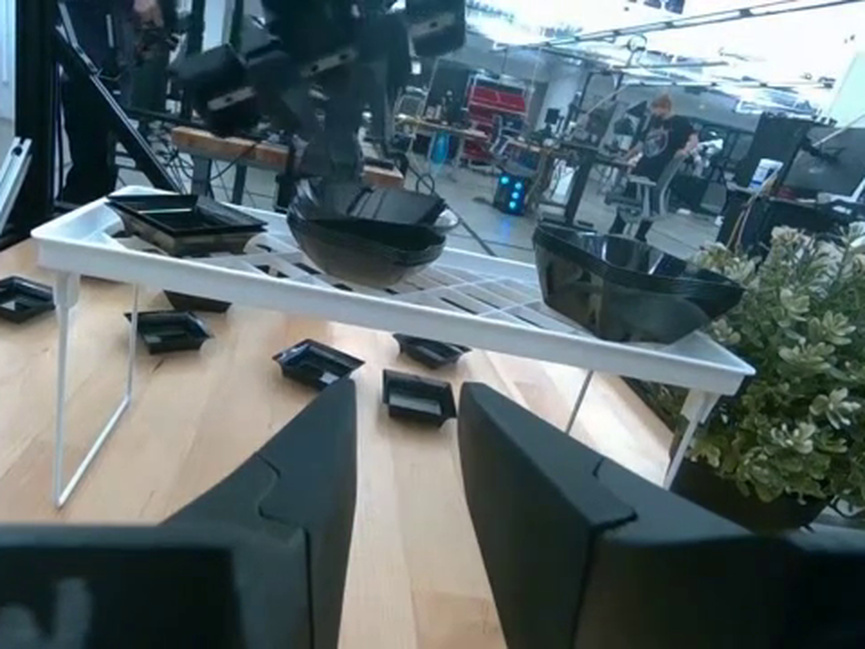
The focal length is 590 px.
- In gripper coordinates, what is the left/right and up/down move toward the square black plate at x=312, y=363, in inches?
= 1.8 to the left; 6.1 down
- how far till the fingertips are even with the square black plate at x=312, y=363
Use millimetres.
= 375
